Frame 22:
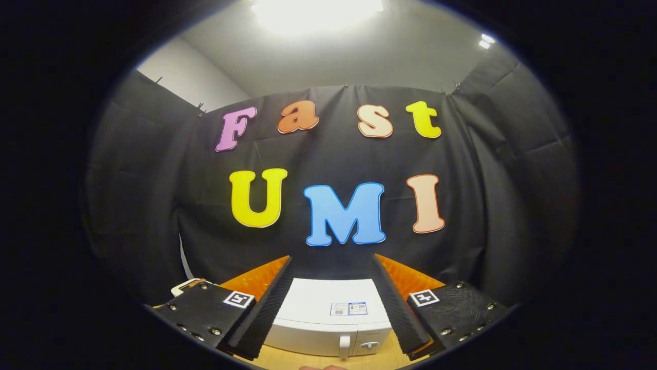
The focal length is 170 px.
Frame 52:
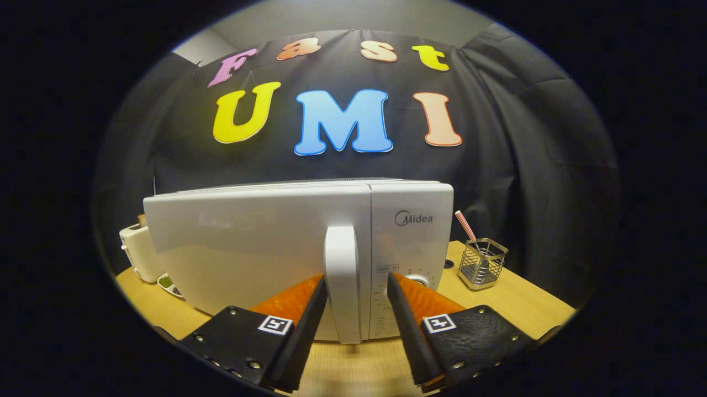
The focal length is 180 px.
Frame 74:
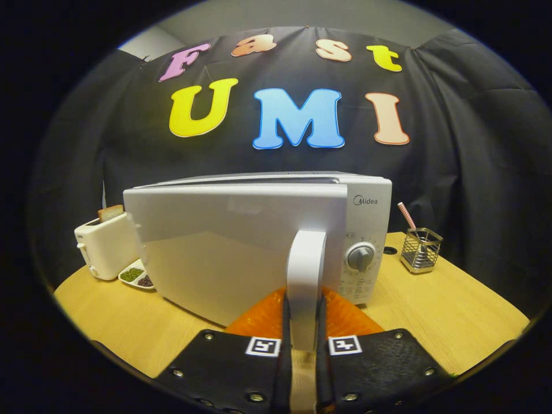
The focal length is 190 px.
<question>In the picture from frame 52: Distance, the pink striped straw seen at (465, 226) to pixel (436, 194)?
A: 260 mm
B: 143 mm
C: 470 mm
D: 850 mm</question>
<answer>A: 260 mm</answer>
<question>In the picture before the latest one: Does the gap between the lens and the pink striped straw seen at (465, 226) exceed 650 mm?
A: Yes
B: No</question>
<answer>B: No</answer>
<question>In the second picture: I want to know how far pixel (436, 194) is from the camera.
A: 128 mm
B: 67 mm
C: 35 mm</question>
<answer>A: 128 mm</answer>
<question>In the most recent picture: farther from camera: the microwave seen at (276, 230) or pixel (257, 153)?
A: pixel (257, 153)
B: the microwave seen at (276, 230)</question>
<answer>A: pixel (257, 153)</answer>
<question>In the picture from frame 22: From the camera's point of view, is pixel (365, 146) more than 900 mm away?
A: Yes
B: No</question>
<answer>B: No</answer>
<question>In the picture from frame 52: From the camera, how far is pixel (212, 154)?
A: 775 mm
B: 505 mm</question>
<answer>B: 505 mm</answer>
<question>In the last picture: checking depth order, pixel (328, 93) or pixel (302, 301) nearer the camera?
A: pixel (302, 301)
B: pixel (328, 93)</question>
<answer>A: pixel (302, 301)</answer>
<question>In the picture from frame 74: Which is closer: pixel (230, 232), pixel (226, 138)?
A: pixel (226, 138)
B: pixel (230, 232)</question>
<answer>B: pixel (230, 232)</answer>
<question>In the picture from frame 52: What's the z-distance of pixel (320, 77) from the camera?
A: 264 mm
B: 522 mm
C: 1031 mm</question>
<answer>B: 522 mm</answer>
